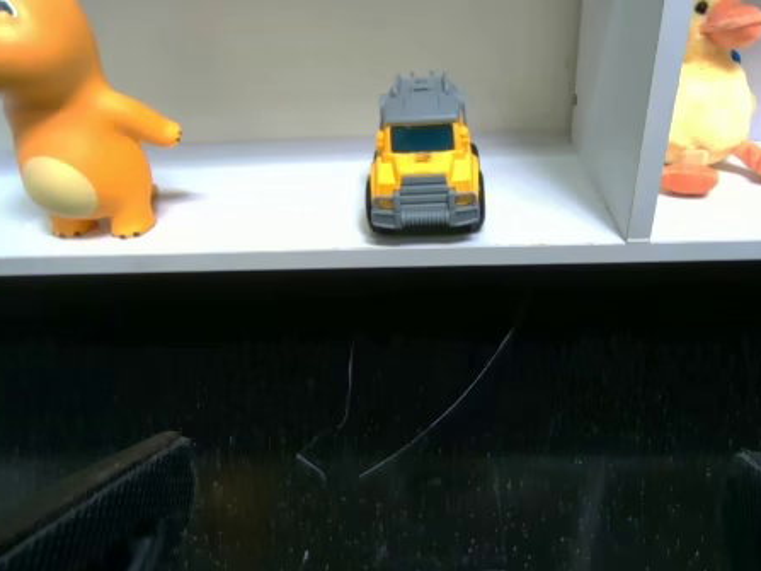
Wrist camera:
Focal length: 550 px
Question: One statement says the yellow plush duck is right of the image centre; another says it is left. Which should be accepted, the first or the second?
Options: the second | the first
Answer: the first

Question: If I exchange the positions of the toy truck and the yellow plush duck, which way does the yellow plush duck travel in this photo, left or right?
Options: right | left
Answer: left

